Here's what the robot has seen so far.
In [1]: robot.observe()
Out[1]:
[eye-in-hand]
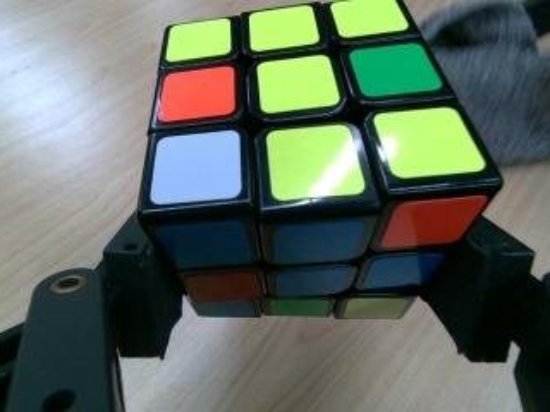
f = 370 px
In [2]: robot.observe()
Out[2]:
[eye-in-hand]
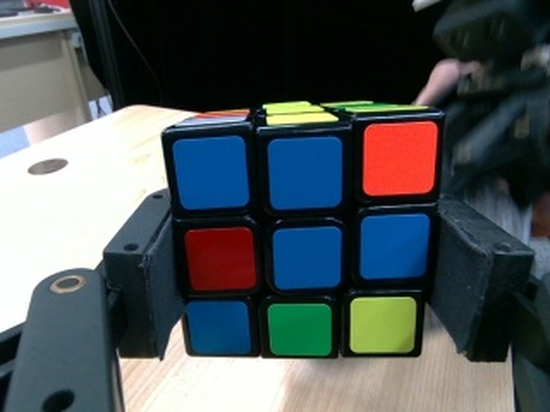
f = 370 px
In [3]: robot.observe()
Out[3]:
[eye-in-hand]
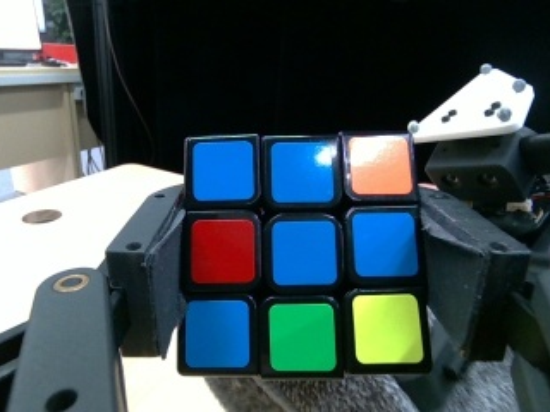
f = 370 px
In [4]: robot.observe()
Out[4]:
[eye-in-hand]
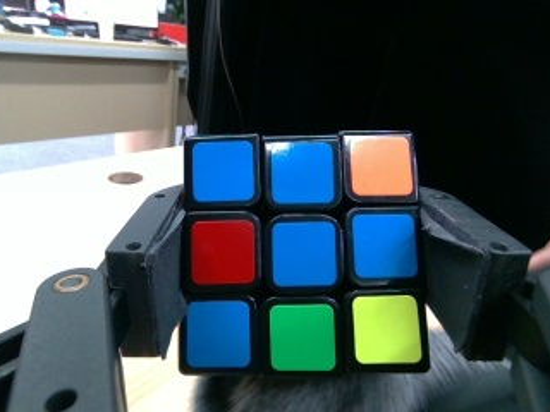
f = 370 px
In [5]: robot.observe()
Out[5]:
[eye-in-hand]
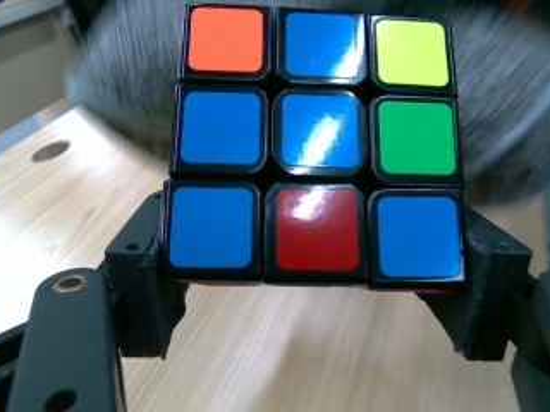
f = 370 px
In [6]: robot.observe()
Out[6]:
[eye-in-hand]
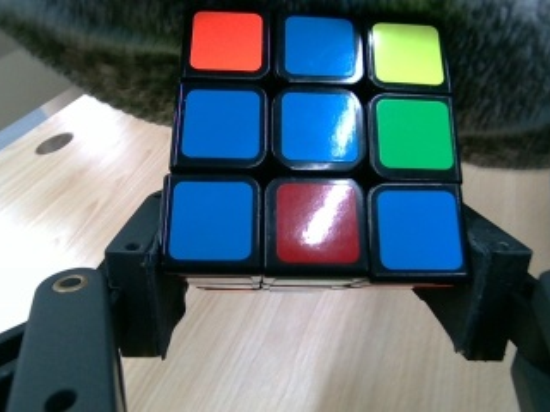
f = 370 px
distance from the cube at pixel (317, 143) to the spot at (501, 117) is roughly 72 mm
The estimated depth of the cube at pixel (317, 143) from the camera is 81 mm.
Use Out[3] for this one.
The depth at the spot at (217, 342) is 91 mm.
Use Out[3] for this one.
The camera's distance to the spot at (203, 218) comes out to 96 mm.
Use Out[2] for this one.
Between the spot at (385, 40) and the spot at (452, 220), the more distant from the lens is the spot at (385, 40).
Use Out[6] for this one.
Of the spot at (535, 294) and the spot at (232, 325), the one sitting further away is the spot at (232, 325).
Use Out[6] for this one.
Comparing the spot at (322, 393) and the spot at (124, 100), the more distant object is the spot at (322, 393).
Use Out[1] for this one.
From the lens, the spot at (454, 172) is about 64 mm away.
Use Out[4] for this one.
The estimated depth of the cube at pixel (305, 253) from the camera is 96 mm.
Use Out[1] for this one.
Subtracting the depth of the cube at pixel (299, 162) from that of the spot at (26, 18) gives 226 mm.
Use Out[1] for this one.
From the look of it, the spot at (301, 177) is 67 mm from the camera.
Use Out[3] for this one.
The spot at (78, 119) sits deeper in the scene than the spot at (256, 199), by 1627 mm.
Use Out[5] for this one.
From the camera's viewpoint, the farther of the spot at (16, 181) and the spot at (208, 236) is the spot at (16, 181).
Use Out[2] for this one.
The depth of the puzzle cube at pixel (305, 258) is 86 mm.
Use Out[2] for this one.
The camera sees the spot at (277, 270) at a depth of 87 mm.
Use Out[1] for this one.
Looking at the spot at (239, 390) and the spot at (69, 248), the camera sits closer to the spot at (239, 390).
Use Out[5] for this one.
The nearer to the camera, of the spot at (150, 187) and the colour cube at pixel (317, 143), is the colour cube at pixel (317, 143).
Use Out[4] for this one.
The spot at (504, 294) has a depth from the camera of 74 mm.
